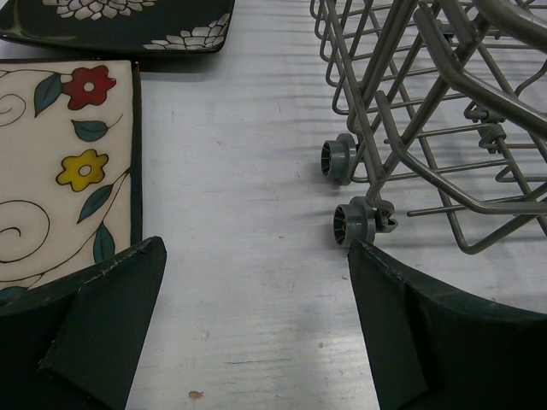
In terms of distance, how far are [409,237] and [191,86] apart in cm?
21.2

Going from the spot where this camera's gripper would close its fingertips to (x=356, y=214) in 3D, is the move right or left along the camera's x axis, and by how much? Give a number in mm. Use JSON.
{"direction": "right", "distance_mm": 57}

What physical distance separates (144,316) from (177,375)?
6.6 centimetres

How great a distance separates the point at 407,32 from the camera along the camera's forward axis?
0.33 meters

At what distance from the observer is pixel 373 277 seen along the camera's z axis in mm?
114

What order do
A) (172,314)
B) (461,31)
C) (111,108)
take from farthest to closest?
(111,108) → (172,314) → (461,31)

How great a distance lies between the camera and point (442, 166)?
0.861 feet

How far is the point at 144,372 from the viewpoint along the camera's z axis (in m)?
0.17

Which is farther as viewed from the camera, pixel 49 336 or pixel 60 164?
pixel 60 164

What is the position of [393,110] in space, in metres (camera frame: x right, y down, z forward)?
(0.107, -0.083, 0.282)

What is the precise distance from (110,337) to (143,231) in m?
0.12

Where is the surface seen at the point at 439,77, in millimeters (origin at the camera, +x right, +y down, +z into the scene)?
(57, -44, 110)

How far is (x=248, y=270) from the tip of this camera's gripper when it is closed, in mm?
61

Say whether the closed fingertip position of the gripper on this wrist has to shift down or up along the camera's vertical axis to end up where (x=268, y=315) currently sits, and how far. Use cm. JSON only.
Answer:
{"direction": "down", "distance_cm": 4.5}

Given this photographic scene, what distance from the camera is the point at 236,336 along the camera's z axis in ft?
0.61

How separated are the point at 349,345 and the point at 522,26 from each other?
0.533ft

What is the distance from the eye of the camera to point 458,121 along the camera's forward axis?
0.949 ft

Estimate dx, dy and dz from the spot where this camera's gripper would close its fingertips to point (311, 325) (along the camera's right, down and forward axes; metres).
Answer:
(0.031, 0.050, 0.043)

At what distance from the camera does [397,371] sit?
93mm

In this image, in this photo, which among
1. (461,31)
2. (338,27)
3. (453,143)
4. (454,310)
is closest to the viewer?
(454,310)

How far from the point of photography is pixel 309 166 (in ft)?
0.82

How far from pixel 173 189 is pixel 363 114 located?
13.4 centimetres

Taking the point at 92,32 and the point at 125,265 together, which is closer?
the point at 125,265

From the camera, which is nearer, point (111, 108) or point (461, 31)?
point (461, 31)

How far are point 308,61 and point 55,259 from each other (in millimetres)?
264

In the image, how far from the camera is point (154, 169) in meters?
0.24

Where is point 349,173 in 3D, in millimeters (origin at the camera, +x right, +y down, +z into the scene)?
(54, -23, 221)
